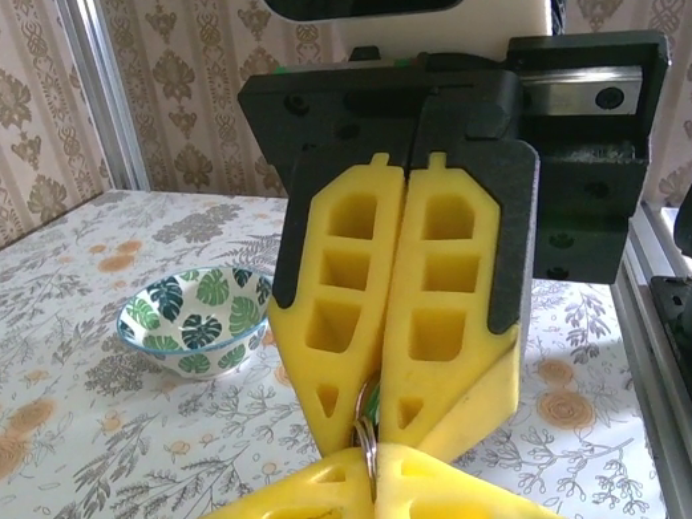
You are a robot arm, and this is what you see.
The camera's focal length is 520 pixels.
the surface at (431,178) vs the surface at (283,59), which is further away
Format: JSON

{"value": "surface at (283,59)"}

How far back from the lens is the surface at (85,179)? Answer in centimetres. Format: JSON

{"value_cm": 79.9}

What's the z-distance of the surface at (7,112) from the camera? Answer in centimetres. Format: JSON

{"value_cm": 67.4}

how far between the surface at (663,386) and the surface at (283,59)
Answer in centimetres. Format: JSON

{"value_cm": 59.0}

